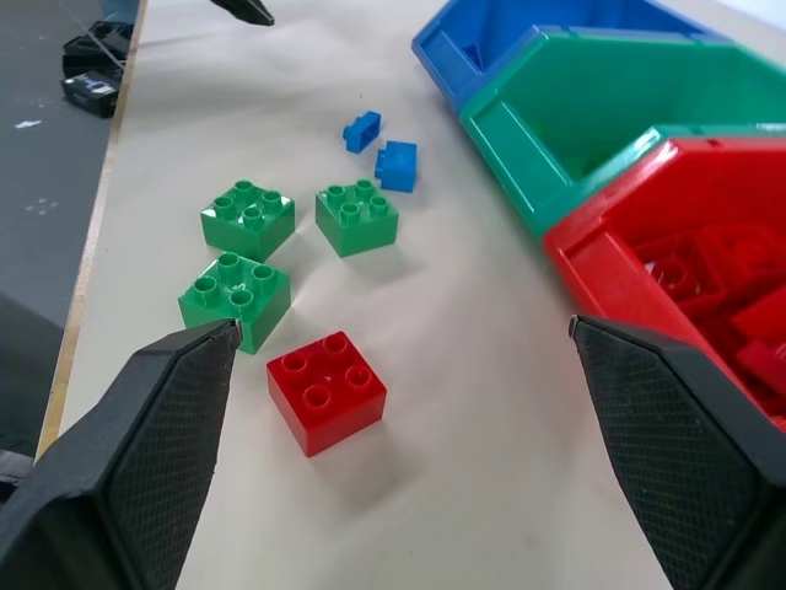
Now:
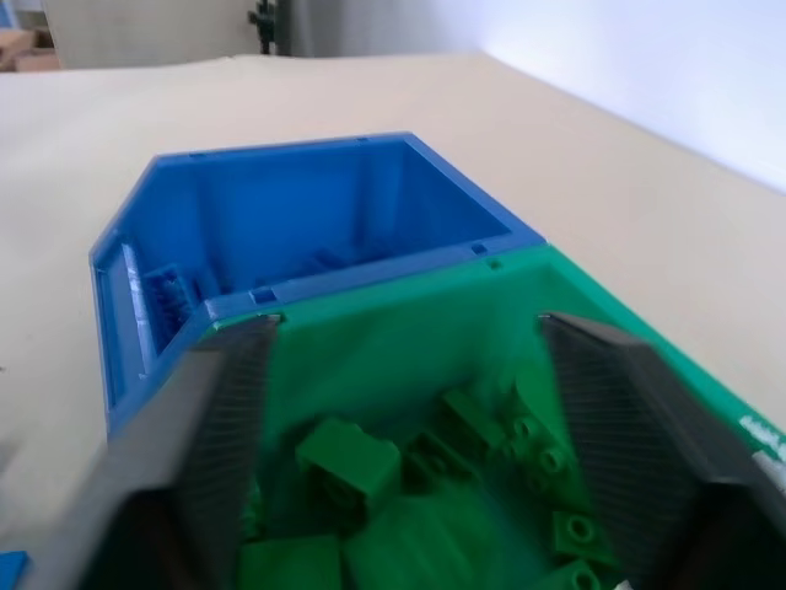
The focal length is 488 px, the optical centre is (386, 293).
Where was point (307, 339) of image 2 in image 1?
[571, 51]
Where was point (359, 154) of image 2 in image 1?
out of view
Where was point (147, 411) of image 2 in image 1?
on the gripper
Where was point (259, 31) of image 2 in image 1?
out of view
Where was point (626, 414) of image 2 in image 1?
on the gripper
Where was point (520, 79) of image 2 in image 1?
out of view
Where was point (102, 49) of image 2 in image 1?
out of view
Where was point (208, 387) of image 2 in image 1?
on the gripper
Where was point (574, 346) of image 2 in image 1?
on the gripper
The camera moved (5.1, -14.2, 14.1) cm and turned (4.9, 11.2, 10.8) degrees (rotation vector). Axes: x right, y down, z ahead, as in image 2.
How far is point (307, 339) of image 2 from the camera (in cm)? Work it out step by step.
Same point in image 1: (571, 51)
Lens distortion: small
With the camera's turn undone = (571, 51) rotated by (-4.9, -11.2, -10.8) degrees = (424, 91)
Parallax in y = 91 − 339 = -248 px
Pixels from centre = 91 − 293 = -202 px
Depth = (focal length × move down − pixels from centre × move ahead) ÷ parallax = (488 × (-14.2) − (-202) × 14.1) ÷ (-248) = (-6929.6 − (-2848.2)) ÷ (-248) = -4081.4 ÷ (-248) = 16.5 cm
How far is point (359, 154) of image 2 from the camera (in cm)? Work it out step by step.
Same point in image 1: out of view, so can't triangulate
Depth ≈ 27.1 cm
